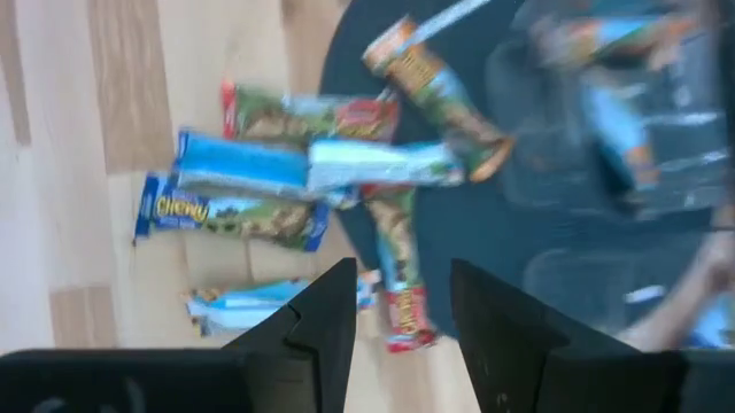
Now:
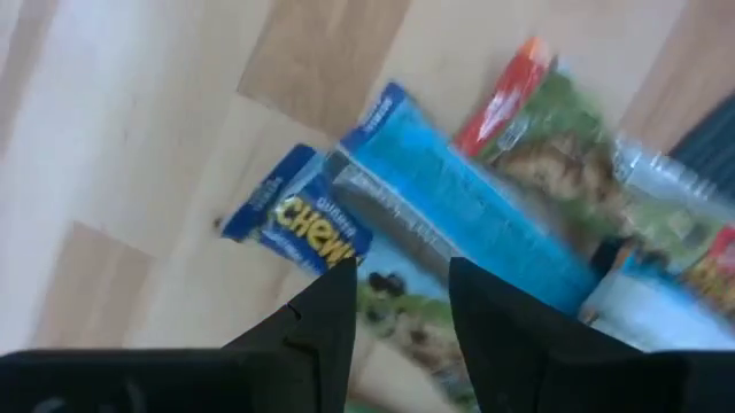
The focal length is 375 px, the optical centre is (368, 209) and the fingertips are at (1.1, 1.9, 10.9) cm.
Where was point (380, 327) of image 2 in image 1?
[234, 231]
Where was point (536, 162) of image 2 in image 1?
[256, 127]
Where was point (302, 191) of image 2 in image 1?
[162, 194]
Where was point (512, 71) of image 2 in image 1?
[225, 97]
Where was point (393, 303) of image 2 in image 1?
[234, 219]
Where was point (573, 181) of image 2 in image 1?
[274, 125]
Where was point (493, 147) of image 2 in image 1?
[237, 131]
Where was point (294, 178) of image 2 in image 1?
[157, 192]
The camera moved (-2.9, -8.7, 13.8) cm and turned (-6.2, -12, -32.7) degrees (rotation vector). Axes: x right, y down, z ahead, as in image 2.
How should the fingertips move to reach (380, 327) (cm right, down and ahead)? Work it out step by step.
In image 1: (234, 231)
Lens distortion: small
Corrected for the turn = (234, 231) rotated by (6.2, 12, 32.7) degrees = (333, 141)
Disparity in y = 141 - 327 = -186 px
Pixels from centre = 141 - 209 = -68 px
Depth = (focal length × move down - pixels from centre × move ahead) / disparity = (375 × (-8.7) - (-68) × 13.8) / (-186) = (-3262.5 - (-938.4)) / (-186) = -2324.1 / (-186) = 12.5 cm
Right of the camera = (x - centre x) × depth / focal length = (380 - 368) × 12.5 / 375 = 0.4 cm
Down from the camera = (y - centre y) × depth / focal length = (327 - 209) × 12.5 / 375 = 3.9 cm
From the fingertips = (right, down, depth) - fingertips = (0.4, 3.9, 12.5) - (1.1, 1.9, 10.9) = (-0.7, 2.0, 1.6) cm
Would closing now pinch that exact spot? no
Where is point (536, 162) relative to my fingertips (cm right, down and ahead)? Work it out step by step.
In image 1: (256, 127)
Lens distortion: small
Corrected for the turn = (256, 127) rotated by (6.2, 12, 32.7) degrees = (404, 61)
Disparity in x = 404 - 536 = -132 px
Pixels from centre = 404 - 368 = 36 px
Depth = (focal length × move right - pixels from centre × move ahead) / disparity = (375 × (-2.9) - 36 × 13.8) / (-132) = (-1087.5 - 496.8) / (-132) = -1584.3 / (-132) = 12.0 cm
Right of the camera = (x - centre x) × depth / focal length = (536 - 368) × 12.0 / 375 = 5.4 cm
Down from the camera = (y - centre y) × depth / focal length = (162 - 209) × 12.0 / 375 = -1.5 cm
From the fingertips = (right, down, depth) - fingertips = (5.4, -1.5, 12.0) - (1.1, 1.9, 10.9) = (4.3, -3.4, 1.1) cm
Would closing now pinch that exact spot? no
